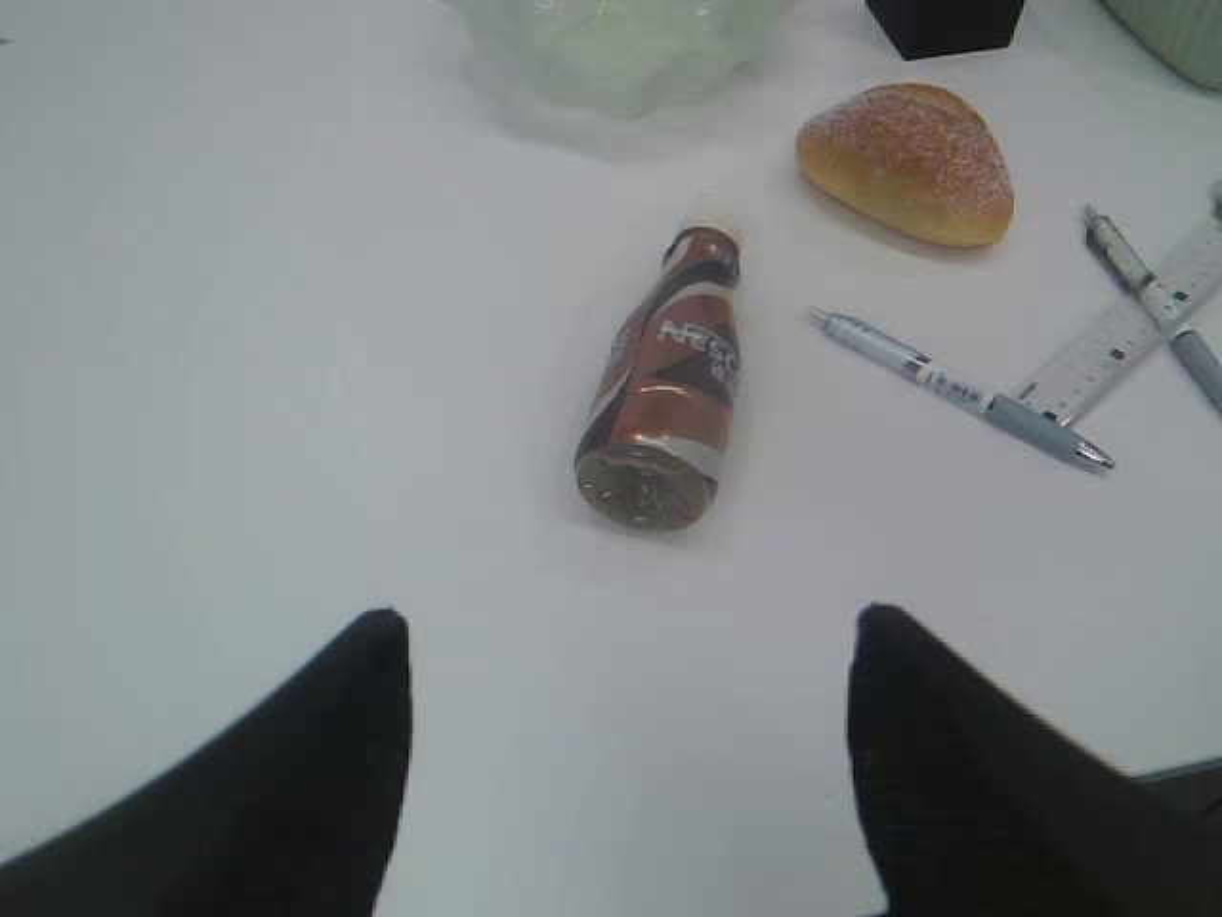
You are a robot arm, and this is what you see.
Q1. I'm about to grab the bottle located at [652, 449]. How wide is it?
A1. Roughly 5.3 centimeters.

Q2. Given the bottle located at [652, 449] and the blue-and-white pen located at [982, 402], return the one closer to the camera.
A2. Going with the bottle.

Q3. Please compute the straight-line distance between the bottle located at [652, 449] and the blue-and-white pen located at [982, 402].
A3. It's about 16.9 centimeters.

